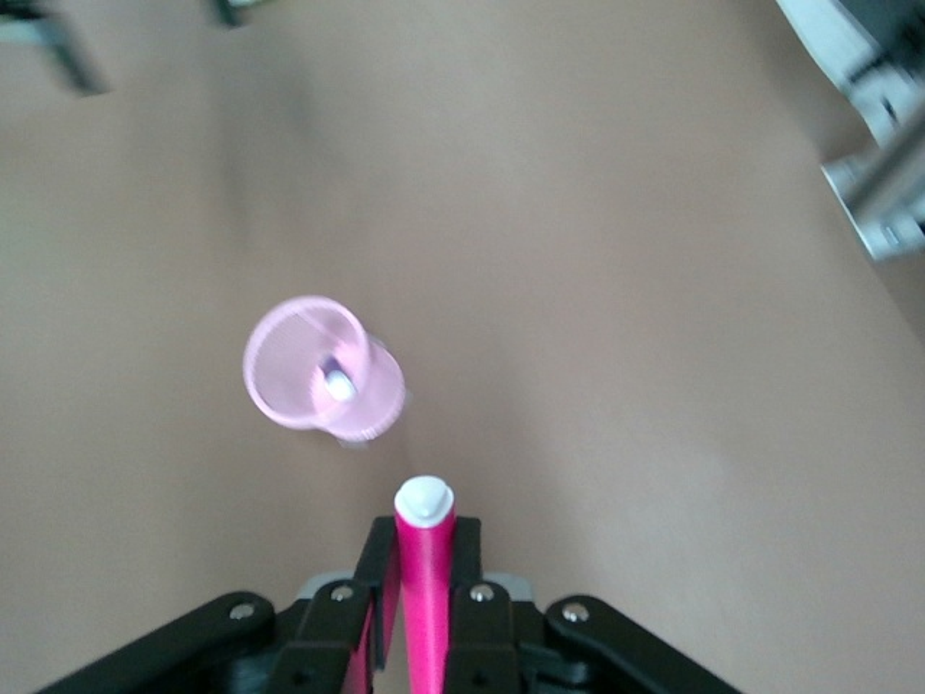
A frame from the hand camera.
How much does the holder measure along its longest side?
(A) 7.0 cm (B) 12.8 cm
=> (B) 12.8 cm
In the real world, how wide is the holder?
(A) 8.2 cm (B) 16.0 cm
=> (A) 8.2 cm
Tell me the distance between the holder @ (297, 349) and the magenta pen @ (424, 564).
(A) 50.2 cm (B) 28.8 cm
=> (B) 28.8 cm
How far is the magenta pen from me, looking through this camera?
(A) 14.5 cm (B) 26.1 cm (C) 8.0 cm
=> (A) 14.5 cm
